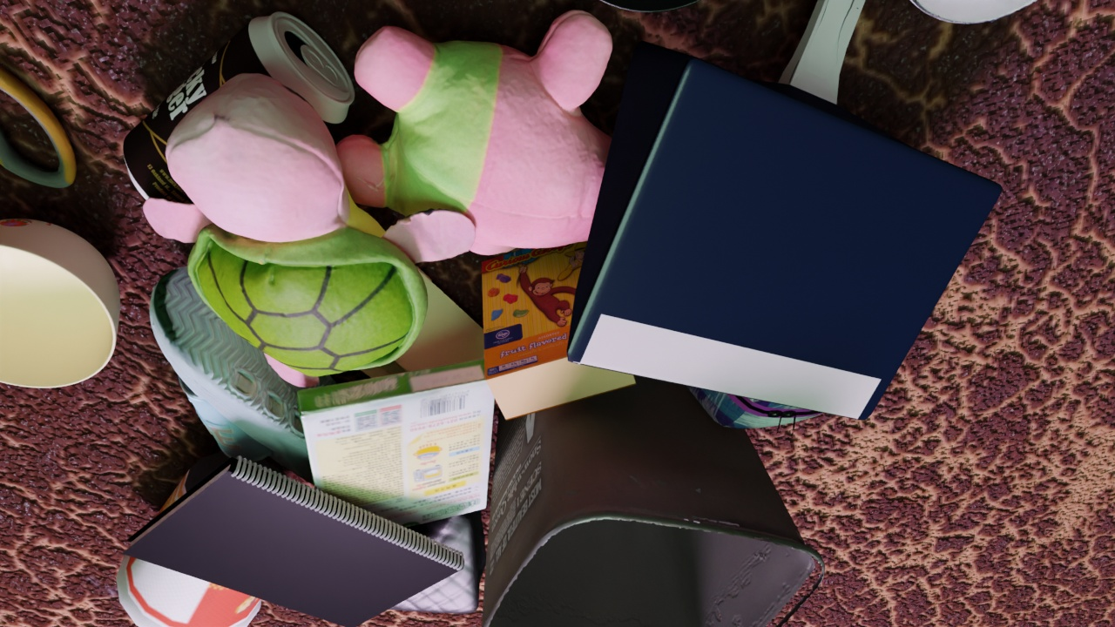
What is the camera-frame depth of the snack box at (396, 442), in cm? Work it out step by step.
Opposite edges: (300, 421), (493, 421)
Real size across the line of sight ≈ 14.4 cm
Apparent size = 493 - 300 = 193 px
Focal length ≈ 800 px
Distance from the camera = focal length · real size / apparent size = 800 · 14.4 / 193 = 59.7 cm
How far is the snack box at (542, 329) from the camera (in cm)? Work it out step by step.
Opposite edges: (520, 250), (562, 404)
Real size across the line of sight ≈ 11.1 cm
Apparent size = √((562 - 520)² + (404 - 250)²) = 160 px
Distance from the camera = focal length · real size / apparent size = 800 · 11.1 / 160 = 55.5 cm
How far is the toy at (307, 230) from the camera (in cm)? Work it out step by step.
Opposite edges: (165, 149), (420, 333)
Real size across the line of sight ≈ 18.0 cm
Apparent size = √((420 - 165)² + (333 - 149)²) = 314 px
Distance from the camera = focal length · real size / apparent size = 800 · 18.0 / 314 = 45.9 cm
